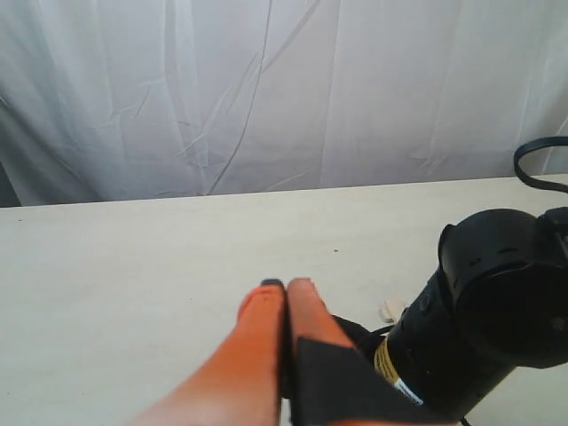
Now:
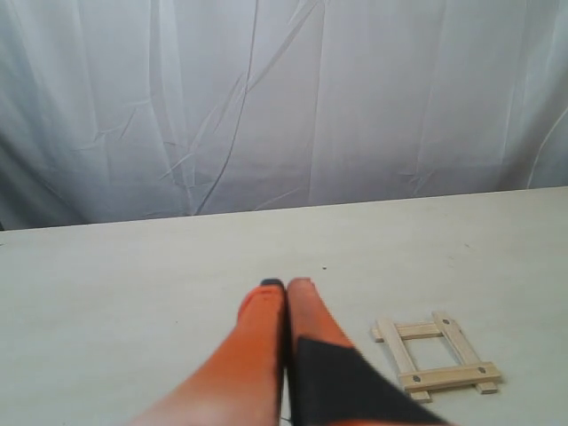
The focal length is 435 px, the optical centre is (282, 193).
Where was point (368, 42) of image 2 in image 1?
[385, 22]
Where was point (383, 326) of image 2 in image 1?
[393, 306]
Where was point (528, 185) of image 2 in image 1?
[543, 171]
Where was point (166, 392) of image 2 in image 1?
[181, 365]
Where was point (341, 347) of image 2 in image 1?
on the gripper
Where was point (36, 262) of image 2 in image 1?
[55, 237]
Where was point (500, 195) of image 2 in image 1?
[513, 181]
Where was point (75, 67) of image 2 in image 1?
[91, 46]
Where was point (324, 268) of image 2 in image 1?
[336, 251]
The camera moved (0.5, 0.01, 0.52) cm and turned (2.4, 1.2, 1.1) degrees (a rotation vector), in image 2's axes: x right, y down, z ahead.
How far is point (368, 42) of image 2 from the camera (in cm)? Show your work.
Match in image 1: (385, 22)
Lens distortion: small
Without the rotation = (385, 22) rotated by (-2.4, -1.2, -1.1) degrees = (371, 42)
Shift in x = 371 - 368 = 3 px, too small to triangulate
Depth ≈ 83.2 cm
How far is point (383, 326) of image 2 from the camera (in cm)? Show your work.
Match in image 1: (393, 306)
Lens distortion: small
Without the rotation = (393, 306) rotated by (-2.4, -1.2, -1.1) degrees = (387, 323)
Shift in x = 387 - 383 = 4 px, too small to triangulate
Depth ≈ 52.6 cm
